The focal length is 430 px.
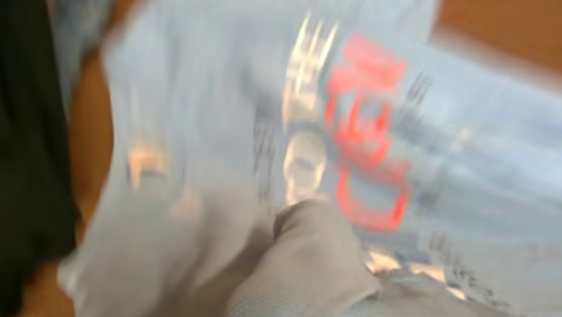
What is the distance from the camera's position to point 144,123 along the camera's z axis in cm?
35.4

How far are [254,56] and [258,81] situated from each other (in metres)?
0.02

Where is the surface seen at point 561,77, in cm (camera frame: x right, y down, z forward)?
(25.3, -7.2, 42.6)

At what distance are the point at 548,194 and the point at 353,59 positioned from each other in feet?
0.64

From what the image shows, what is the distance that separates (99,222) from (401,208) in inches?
9.82

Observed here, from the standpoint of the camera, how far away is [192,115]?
1.177ft

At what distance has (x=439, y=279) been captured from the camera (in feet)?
1.14

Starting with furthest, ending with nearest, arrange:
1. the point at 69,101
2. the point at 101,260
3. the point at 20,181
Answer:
the point at 69,101
the point at 101,260
the point at 20,181

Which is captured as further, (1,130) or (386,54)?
(386,54)

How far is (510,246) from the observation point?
367mm

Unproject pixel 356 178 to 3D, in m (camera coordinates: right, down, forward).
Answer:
(0.061, 0.018, 0.365)

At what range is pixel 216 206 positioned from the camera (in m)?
0.34

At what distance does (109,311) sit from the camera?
0.31 meters

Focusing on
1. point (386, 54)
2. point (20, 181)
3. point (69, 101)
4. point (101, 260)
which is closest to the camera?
point (20, 181)

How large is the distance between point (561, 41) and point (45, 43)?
0.45m

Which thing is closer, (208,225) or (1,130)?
(1,130)

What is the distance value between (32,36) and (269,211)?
0.687 ft

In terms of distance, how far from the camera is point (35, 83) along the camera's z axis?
0.794ft

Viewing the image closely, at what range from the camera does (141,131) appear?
35.3 centimetres

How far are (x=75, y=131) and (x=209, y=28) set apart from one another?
14.6 cm

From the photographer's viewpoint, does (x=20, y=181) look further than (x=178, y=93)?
No

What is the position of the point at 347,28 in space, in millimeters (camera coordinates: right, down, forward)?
(55, -112, 387)

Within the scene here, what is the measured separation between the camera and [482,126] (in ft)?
1.25
